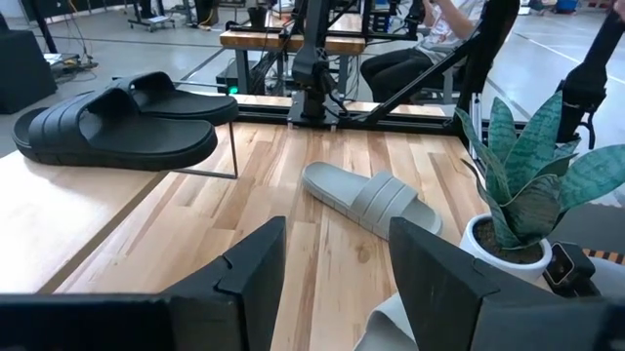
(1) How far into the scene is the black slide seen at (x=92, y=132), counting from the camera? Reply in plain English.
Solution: Seen from the camera, the black slide seen at (x=92, y=132) lies at a depth of 37.2 centimeters.
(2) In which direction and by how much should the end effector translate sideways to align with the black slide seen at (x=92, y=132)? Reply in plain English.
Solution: Centering the tool tip on the black slide seen at (x=92, y=132) calls for a sideways translation of 27.5 centimeters left.
